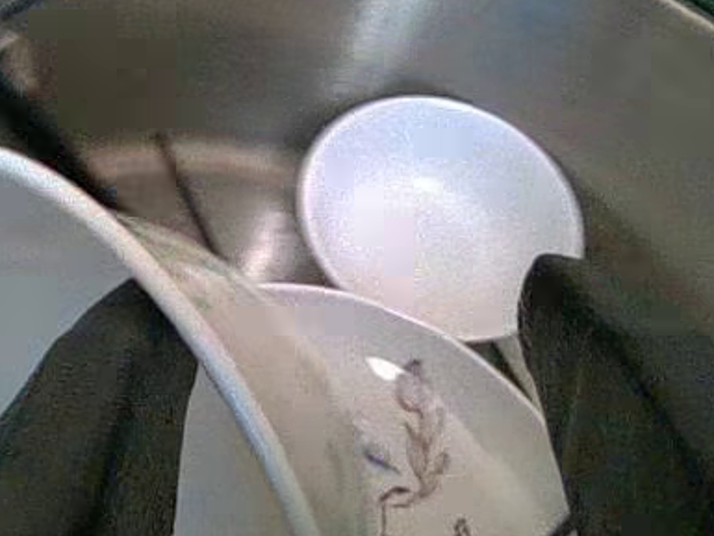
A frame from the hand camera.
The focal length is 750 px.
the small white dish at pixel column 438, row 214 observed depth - 35 cm.
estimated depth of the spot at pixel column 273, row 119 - 36 cm.
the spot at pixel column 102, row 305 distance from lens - 8 cm.
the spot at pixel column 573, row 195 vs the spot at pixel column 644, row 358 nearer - The spot at pixel column 644, row 358.
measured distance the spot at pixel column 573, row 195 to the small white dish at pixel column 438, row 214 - 6 cm.
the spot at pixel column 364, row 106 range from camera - 36 cm.
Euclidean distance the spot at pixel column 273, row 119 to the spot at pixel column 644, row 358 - 31 cm.
